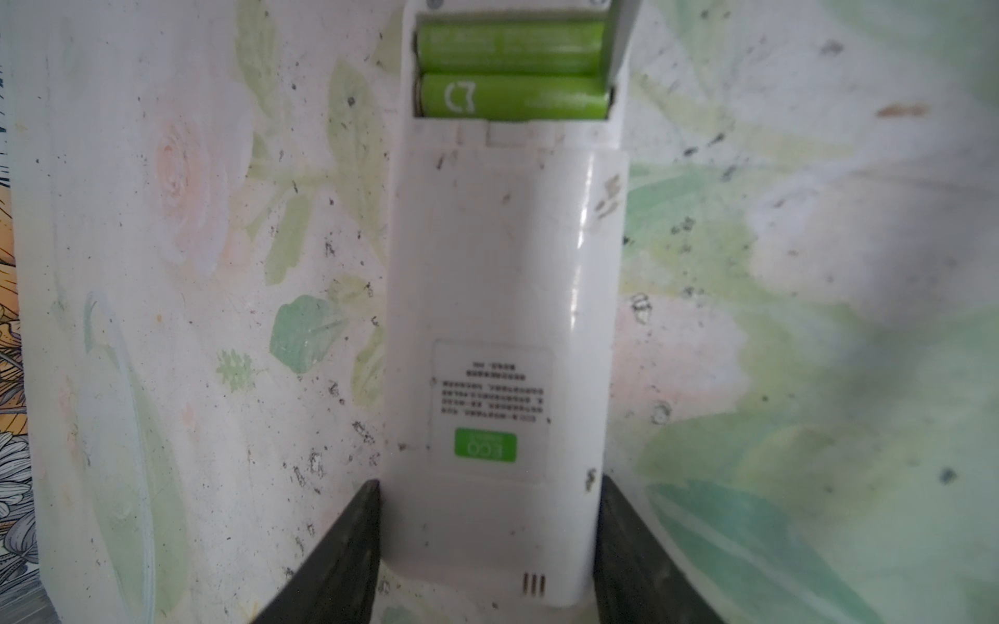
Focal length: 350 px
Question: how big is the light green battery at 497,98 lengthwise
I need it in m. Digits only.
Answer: 0.042

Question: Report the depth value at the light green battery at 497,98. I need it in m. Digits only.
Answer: 0.077

